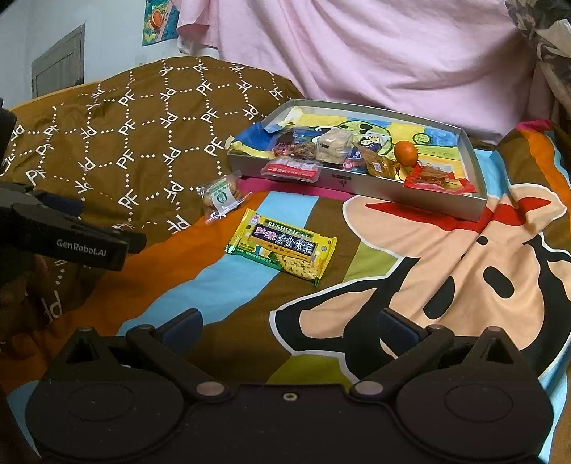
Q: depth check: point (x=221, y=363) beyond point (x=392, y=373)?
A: Yes
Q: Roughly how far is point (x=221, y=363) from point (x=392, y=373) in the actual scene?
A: 149mm or so.
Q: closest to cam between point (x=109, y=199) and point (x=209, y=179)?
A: It's point (x=109, y=199).
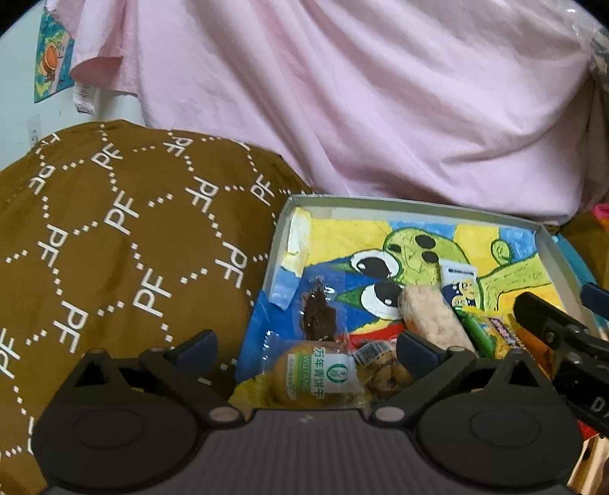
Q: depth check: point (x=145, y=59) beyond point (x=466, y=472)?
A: Yes
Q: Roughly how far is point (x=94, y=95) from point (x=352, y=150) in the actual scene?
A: 445mm or so.
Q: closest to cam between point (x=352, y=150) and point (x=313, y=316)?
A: It's point (x=313, y=316).
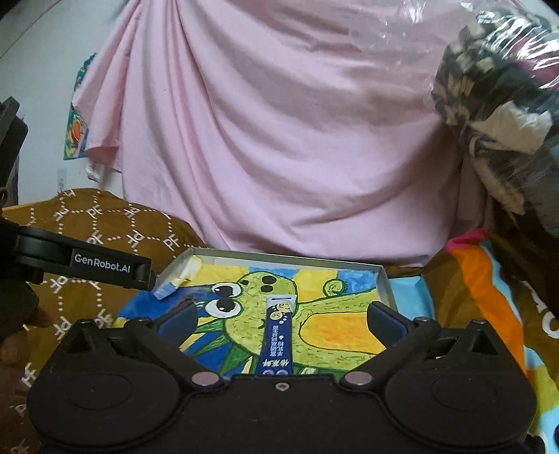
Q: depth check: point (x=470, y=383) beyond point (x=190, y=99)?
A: No
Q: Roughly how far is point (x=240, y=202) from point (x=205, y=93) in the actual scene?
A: 274mm or so.
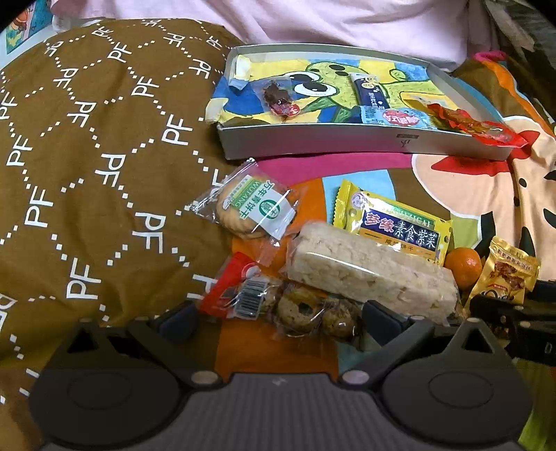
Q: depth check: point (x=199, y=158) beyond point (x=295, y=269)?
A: Yes
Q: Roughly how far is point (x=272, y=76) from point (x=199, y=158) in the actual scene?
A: 193mm or so.
